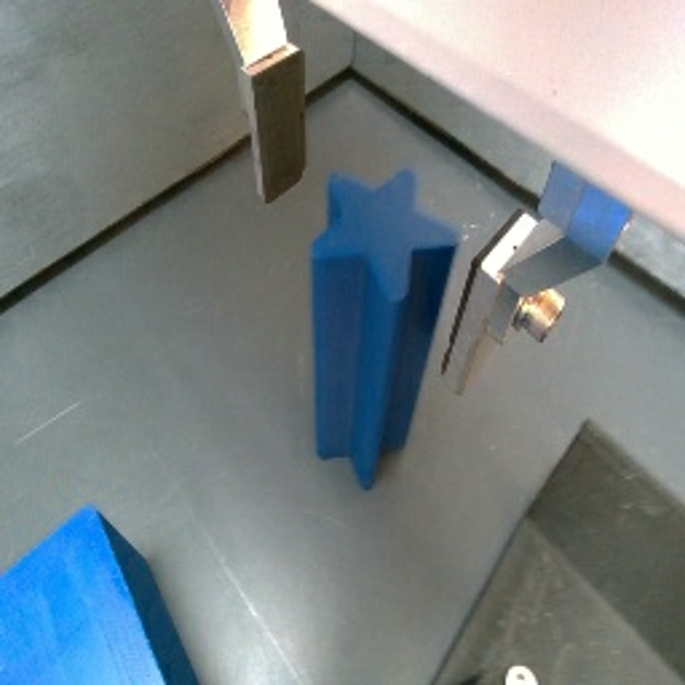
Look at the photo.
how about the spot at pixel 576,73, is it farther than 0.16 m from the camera no
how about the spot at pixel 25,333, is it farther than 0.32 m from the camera no
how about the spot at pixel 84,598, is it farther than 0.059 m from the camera yes
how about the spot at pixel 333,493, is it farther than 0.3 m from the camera no
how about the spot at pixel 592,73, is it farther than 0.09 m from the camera no
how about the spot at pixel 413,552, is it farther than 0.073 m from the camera yes
